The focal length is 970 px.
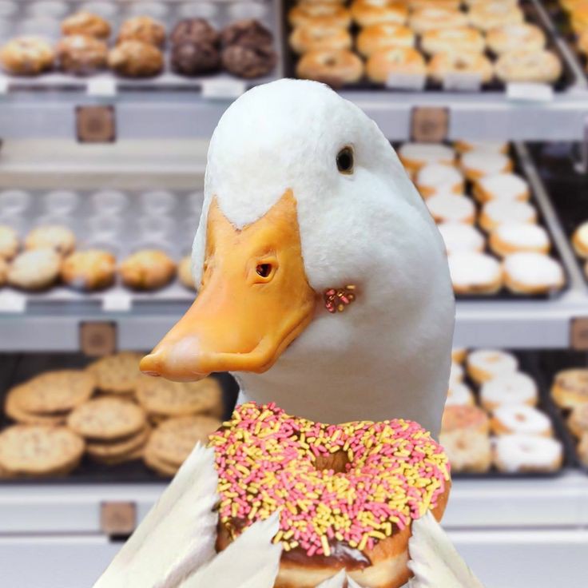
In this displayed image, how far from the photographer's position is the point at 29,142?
2531 mm

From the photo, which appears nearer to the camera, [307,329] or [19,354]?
[307,329]

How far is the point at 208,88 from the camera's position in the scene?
206 cm

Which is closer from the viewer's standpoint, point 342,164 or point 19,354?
point 342,164

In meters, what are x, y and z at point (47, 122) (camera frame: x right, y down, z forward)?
(-0.52, -0.36, 2.04)

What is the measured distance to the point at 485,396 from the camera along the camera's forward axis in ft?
7.98

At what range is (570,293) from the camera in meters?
2.25

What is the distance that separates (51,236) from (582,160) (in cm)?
140

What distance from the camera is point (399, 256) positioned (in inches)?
38.0

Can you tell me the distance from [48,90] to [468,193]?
1.19 m

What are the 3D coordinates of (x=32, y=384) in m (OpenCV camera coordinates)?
(-0.65, 0.23, 2.43)

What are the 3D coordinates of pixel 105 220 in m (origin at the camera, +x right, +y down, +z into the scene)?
(-0.49, -0.19, 2.52)

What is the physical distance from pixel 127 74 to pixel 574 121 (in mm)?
989

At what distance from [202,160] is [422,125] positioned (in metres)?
0.71

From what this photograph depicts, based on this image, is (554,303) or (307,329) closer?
(307,329)

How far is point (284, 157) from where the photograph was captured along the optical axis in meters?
0.84

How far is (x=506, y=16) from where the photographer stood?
2.59 metres

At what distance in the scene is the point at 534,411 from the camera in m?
2.38

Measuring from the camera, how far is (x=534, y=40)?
2.43 meters

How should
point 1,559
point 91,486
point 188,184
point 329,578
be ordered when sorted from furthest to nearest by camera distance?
point 188,184
point 91,486
point 1,559
point 329,578

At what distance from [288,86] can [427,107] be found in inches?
49.0

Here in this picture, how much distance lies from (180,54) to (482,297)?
887 mm

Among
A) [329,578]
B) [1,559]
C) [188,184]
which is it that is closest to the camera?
[329,578]
